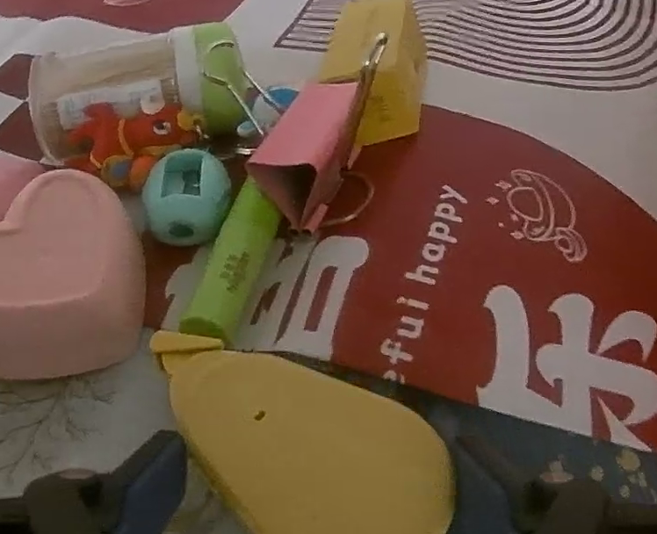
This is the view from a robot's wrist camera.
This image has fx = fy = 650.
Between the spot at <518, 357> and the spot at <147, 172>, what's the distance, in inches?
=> approximately 5.7 in
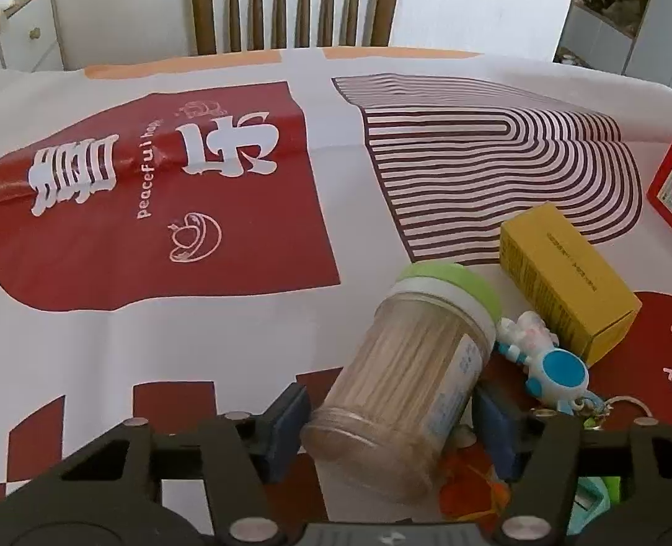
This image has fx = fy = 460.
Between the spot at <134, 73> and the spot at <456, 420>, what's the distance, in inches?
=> approximately 15.4 in
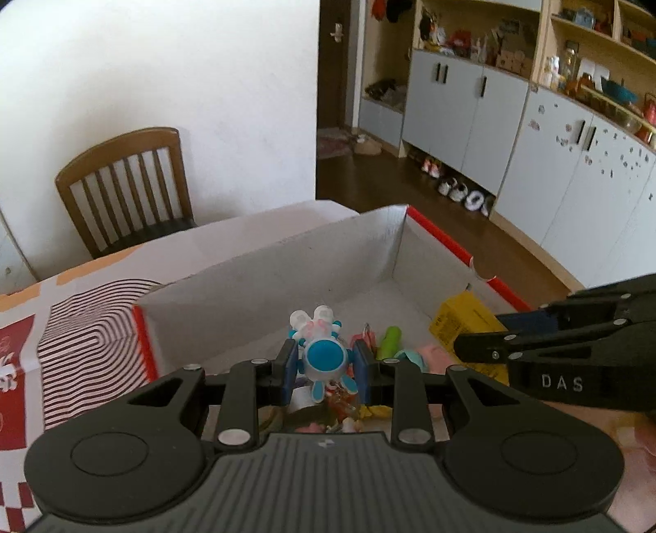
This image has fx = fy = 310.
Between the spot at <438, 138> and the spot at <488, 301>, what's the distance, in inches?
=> approximately 82.9 in
